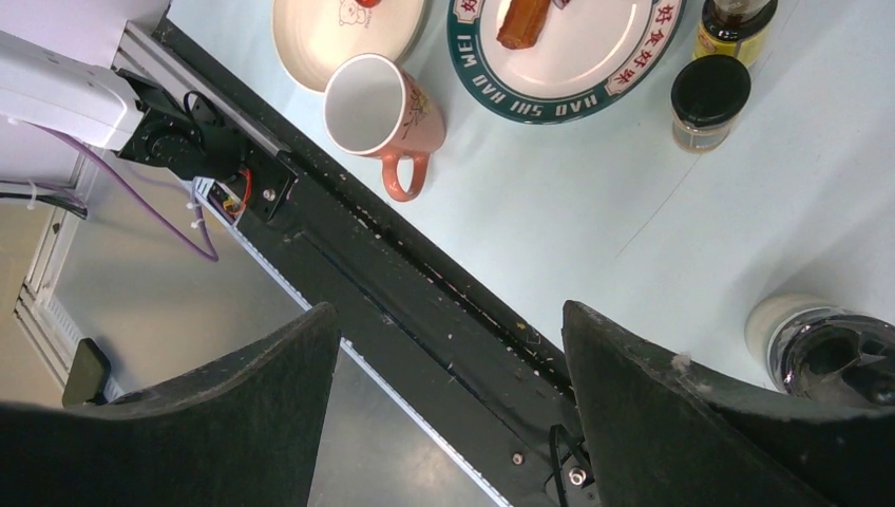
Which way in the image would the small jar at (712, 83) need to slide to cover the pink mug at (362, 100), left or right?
left

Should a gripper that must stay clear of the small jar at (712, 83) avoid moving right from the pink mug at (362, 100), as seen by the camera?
yes

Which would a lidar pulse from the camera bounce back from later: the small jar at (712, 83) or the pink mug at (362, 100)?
the pink mug

